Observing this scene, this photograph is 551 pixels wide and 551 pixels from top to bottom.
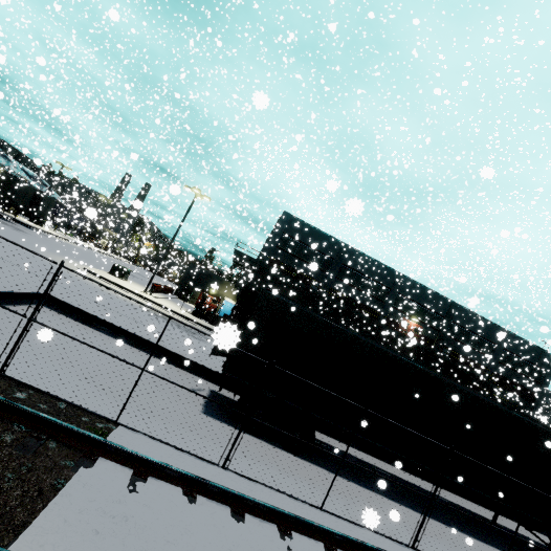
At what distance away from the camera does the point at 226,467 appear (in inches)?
237

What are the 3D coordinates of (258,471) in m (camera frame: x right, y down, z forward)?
(-0.31, 3.64, 6.09)

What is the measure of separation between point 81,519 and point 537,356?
54.6 metres

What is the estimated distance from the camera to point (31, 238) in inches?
1245

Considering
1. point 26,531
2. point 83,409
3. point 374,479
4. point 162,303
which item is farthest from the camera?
point 162,303

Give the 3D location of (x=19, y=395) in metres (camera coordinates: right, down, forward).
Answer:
(-3.95, 1.86, 5.18)

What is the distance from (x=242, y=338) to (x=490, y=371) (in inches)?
1578

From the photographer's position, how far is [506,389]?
1666 inches

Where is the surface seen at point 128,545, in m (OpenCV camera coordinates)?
(-1.50, 2.76, 3.36)

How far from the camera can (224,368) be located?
32.9 ft

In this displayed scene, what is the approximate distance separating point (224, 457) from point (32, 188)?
42792 mm

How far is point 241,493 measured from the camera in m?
4.88

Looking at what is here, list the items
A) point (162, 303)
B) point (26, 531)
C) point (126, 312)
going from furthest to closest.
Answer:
point (162, 303), point (126, 312), point (26, 531)

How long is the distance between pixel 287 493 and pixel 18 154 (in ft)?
276

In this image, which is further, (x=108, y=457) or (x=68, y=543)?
(x=108, y=457)

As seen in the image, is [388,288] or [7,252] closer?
[7,252]

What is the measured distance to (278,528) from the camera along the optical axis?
4.79m

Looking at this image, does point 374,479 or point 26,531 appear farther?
point 374,479

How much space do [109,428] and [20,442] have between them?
59.2 inches

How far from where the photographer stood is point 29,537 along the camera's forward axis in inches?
116

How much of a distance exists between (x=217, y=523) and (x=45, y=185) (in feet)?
274

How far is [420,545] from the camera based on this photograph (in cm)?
643

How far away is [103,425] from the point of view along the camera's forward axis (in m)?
5.49
